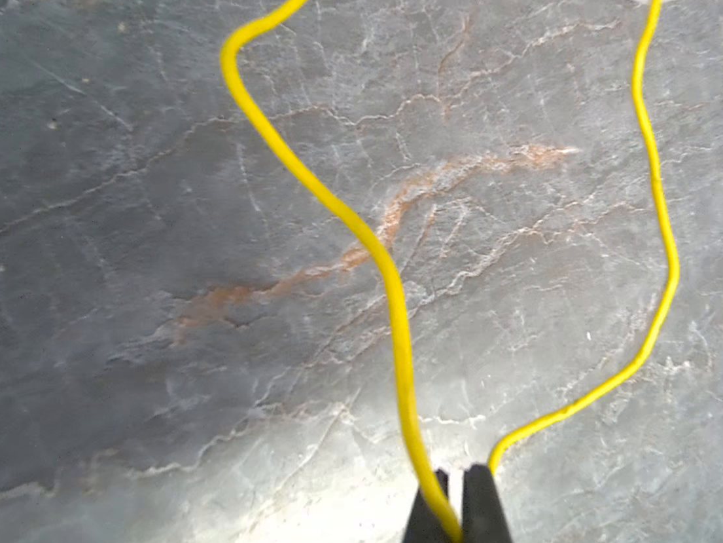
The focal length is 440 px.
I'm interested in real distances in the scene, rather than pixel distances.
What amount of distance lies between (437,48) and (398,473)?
155 millimetres

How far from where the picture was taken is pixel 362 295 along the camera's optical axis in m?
0.166

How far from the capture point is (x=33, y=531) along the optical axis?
0.144 m

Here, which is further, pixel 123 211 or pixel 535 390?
pixel 535 390

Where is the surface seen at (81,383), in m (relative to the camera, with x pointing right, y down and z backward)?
(-0.077, 0.029, -0.146)

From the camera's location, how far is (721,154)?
0.215m

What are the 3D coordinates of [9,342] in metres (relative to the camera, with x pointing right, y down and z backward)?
(-0.093, 0.017, -0.143)

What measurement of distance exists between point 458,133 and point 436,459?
12.1 centimetres

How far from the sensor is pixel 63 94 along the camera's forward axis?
0.145 m

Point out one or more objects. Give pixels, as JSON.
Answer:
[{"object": "loose yellow cable", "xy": [397, 301]}]

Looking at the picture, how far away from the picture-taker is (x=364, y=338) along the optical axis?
0.544 ft

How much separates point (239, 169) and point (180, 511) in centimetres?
10.1

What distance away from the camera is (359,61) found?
6.52 inches

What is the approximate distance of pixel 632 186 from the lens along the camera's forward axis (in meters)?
0.198

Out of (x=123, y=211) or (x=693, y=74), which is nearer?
(x=123, y=211)

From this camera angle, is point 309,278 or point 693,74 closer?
point 309,278

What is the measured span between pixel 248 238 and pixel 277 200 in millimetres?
15

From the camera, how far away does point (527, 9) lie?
0.184m
